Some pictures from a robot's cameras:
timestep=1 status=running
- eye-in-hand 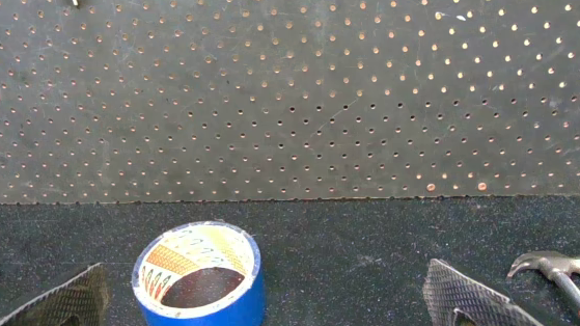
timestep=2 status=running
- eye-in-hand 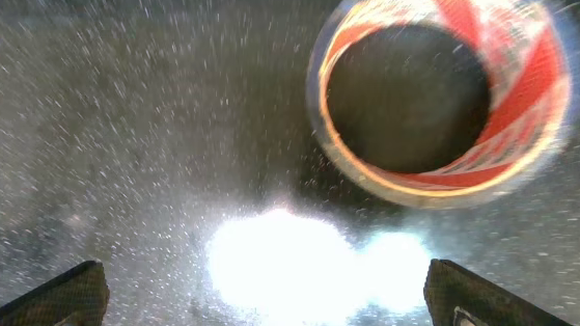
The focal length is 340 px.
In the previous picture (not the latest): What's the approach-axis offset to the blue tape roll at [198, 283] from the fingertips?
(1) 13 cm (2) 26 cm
1
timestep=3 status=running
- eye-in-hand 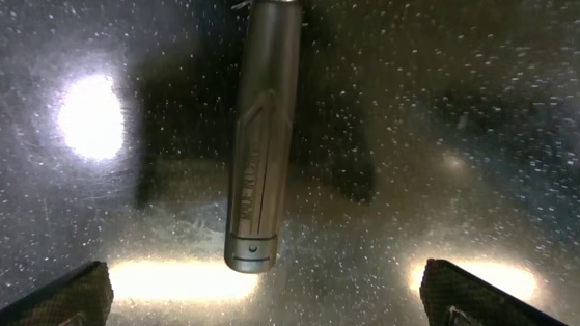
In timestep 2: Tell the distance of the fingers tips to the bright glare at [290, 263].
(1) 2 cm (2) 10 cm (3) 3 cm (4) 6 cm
2
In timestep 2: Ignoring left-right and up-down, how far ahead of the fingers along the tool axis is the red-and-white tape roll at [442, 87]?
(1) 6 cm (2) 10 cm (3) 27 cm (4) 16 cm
2
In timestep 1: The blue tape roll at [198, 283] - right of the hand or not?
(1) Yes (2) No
2
